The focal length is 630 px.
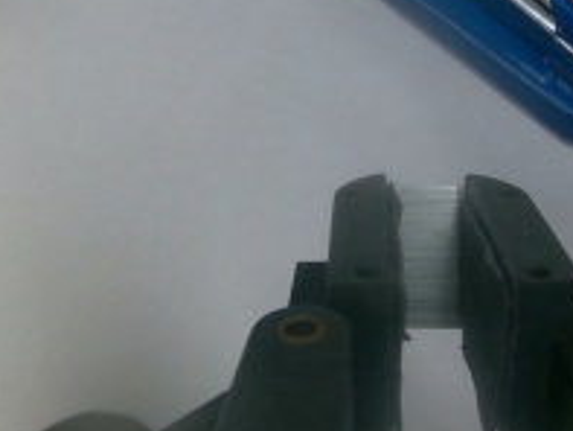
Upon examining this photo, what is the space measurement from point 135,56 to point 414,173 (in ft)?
0.369

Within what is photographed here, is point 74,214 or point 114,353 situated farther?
point 74,214

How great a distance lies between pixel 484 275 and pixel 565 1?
4.58 inches

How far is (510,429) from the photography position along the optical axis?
0.244 feet

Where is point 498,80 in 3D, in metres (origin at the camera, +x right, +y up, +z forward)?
(0.067, 0.042, 0.190)

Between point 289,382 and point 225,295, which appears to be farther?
point 225,295

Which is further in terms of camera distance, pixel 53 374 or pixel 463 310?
pixel 53 374

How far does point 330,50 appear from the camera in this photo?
21.4 cm

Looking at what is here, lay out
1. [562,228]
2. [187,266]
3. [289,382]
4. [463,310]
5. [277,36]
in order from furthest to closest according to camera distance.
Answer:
[277,36]
[187,266]
[562,228]
[463,310]
[289,382]

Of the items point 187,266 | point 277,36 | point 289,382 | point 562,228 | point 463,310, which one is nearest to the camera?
point 289,382

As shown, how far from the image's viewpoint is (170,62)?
8.99 inches

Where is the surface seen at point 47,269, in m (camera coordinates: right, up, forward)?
(-0.071, -0.016, 0.203)

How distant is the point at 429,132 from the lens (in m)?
0.192

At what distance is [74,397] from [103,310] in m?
0.025

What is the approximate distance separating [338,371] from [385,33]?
0.560ft

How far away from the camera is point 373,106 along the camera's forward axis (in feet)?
0.658

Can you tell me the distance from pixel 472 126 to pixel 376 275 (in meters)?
0.127

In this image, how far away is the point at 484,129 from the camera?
0.616 feet

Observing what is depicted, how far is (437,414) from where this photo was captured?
6.20 inches

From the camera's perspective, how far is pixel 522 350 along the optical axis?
7.1 centimetres

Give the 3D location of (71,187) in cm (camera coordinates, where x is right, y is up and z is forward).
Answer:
(-6.8, 0.9, 21.5)

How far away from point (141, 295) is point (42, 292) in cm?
3.1

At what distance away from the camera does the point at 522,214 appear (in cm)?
8.6
